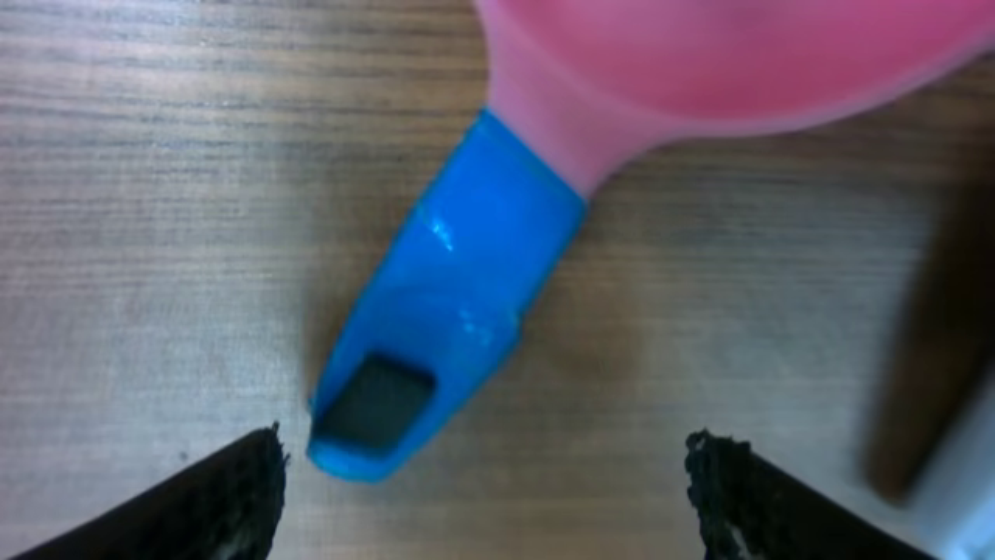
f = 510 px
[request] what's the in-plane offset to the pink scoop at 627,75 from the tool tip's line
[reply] The offset is 21 millimetres right and 67 millimetres up.
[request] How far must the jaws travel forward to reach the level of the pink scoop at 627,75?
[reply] About 13 millimetres.
